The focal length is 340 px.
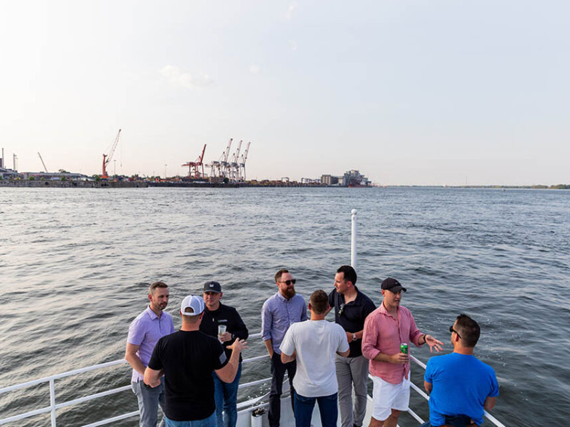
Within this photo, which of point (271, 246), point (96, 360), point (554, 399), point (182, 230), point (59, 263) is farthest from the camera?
point (182, 230)

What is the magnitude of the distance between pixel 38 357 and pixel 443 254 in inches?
882

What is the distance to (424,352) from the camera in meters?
9.58

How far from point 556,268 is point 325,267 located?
1361 centimetres

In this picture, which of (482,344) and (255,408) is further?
(482,344)

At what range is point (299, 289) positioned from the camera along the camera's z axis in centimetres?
1514

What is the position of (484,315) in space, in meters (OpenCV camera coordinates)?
(7.19, 3.71, 12.34)

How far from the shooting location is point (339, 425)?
4.44m

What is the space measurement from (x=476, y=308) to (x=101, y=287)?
15.7 m

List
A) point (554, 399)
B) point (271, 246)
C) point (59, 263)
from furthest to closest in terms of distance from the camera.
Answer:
point (271, 246) → point (59, 263) → point (554, 399)

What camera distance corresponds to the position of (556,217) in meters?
50.8

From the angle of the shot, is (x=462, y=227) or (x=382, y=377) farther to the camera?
(x=462, y=227)

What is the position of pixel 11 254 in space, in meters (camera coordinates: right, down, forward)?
(-17.87, 2.70, 22.60)

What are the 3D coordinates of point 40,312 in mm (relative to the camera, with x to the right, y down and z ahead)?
(-8917, 3627, 12595)

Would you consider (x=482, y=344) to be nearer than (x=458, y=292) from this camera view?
Yes

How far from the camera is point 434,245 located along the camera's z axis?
26805 mm

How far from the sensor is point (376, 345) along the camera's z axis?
3799mm

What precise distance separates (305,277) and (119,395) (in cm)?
1077

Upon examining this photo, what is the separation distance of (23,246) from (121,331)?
19682 mm

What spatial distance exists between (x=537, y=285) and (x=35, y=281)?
23.9m

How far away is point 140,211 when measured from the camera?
2018 inches

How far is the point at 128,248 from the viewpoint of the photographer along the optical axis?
81.0ft

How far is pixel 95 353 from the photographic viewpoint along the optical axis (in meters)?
9.52
